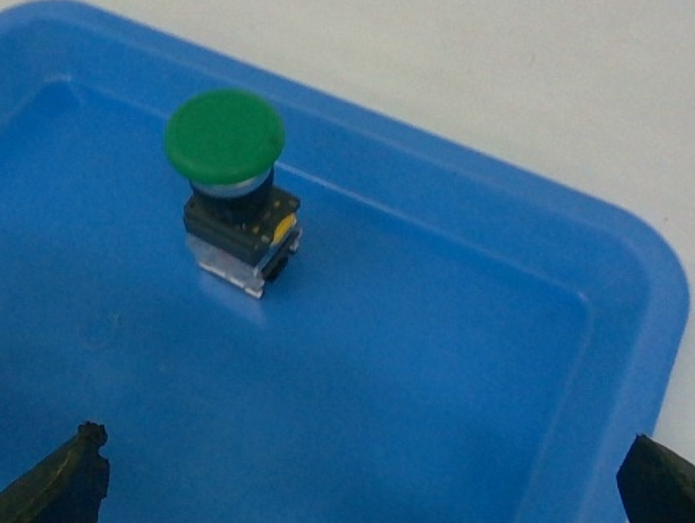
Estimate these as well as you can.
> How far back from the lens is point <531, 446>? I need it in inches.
Point <531, 446> appears at a camera distance of 8.9 in.
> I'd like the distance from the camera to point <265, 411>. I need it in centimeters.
The distance from the camera to point <265, 411> is 23.0 cm.
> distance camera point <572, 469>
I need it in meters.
Along the camera's viewing axis, point <572, 469> is 0.207 m out.
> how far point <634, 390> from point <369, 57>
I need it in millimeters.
The 3D distance between point <634, 390> and point <369, 57> comes to 214 mm.
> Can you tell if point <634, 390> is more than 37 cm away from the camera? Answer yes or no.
no
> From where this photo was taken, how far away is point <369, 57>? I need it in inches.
The camera sees point <369, 57> at a depth of 13.4 in.
